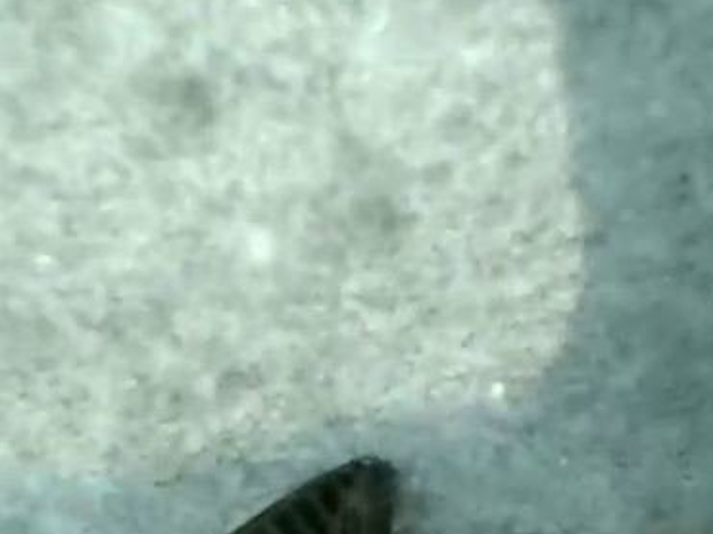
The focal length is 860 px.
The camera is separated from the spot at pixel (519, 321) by 100 mm.
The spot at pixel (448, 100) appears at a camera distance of 86 mm.
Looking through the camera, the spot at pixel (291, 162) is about 91 mm away.
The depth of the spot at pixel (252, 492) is 117 mm.
